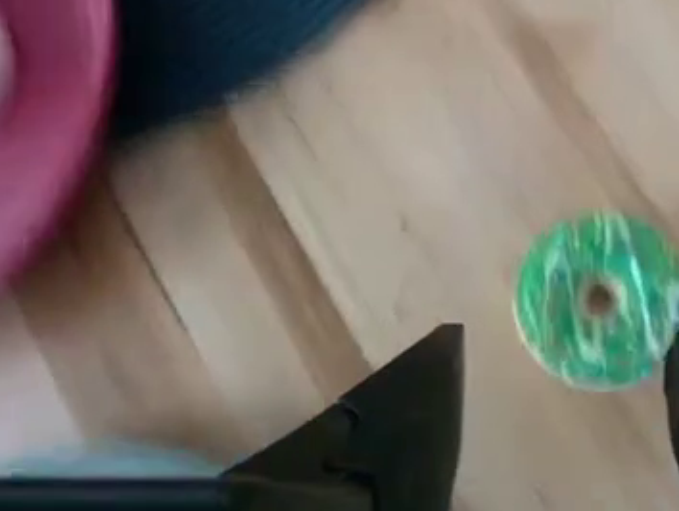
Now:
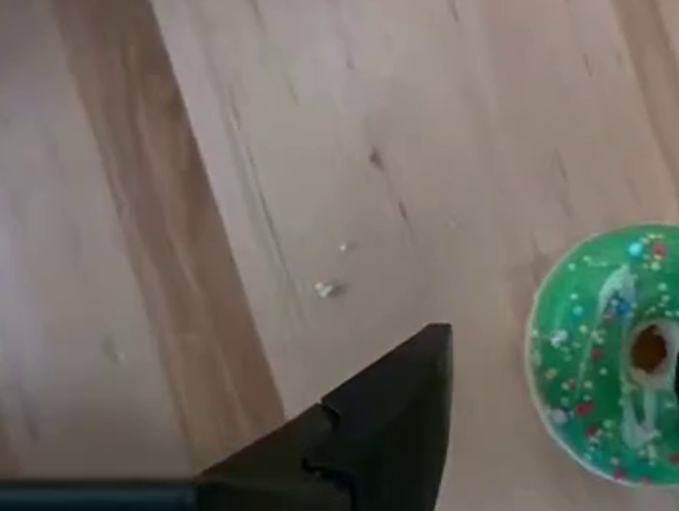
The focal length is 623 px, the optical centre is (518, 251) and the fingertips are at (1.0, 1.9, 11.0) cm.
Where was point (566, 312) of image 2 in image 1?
[529, 289]
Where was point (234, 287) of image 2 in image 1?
[341, 326]
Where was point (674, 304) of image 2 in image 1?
[598, 267]
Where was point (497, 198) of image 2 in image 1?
[483, 230]
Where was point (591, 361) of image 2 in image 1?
[548, 316]
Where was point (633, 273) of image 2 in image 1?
[564, 254]
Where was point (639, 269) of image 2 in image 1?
[568, 250]
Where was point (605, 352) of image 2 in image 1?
[557, 308]
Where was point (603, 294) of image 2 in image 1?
[547, 272]
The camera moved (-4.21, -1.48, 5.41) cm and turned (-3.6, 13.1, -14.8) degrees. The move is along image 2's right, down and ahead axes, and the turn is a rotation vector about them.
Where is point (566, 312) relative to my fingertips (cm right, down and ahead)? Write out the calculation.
Same point in image 1: (529, 289)
Lens distortion: small
Corrected for the turn = (529, 289) rotated by (3.6, -13.1, 14.8) degrees = (381, 233)
Parallax in x = 381 - 566 = -185 px
Pixels from centre = 381 - 518 = -137 px
Depth = (focal length * move right - pixels from centre * move ahead) / parallax = (623 * (-4.21) - (-137) * 5.41) / (-185) = (-2622.83 - (-741.17)) / (-185) = -1881.66 / (-185) = 10.2 cm
Right of the camera = (x - centre x) * depth / focal length = (566 - 518) * 10.2 / 623 = 0.8 cm
Down from the camera = (y - centre y) * depth / focal length = (312 - 251) * 10.2 / 623 = 1.0 cm
Offset = (right, down, depth) - fingertips = (0.8, 1.0, 10.2) - (1.0, 1.9, 11.0) = (-0.2, -0.9, -0.8) cm
Would closing now pinch that exact spot? maybe
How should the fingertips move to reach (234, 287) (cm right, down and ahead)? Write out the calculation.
Same point in image 1: (341, 326)
Lens distortion: small
Corrected for the turn = (341, 326) rotated by (3.6, -13.1, 14.8) degrees = (166, 221)
Parallax in x = 166 - 234 = -68 px
Pixels from centre = 166 - 518 = -352 px
Depth = (focal length * move right - pixels from centre * move ahead) / parallax = (623 * (-4.21) - (-352) * 5.41) / (-68) = (-2622.83 - (-1904.32)) / (-68) = -718.51 / (-68) = 10.6 cm
Right of the camera = (x - centre x) * depth / focal length = (234 - 518) * 10.6 / 623 = -4.8 cm
Down from the camera = (y - centre y) * depth / focal length = (287 - 251) * 10.6 / 623 = 0.6 cm
Offset = (right, down, depth) - fingertips = (-4.8, 0.6, 10.6) - (1.0, 1.9, 11.0) = (-5.8, -1.3, -0.4) cm
Would closing now pinch that exact spot? no
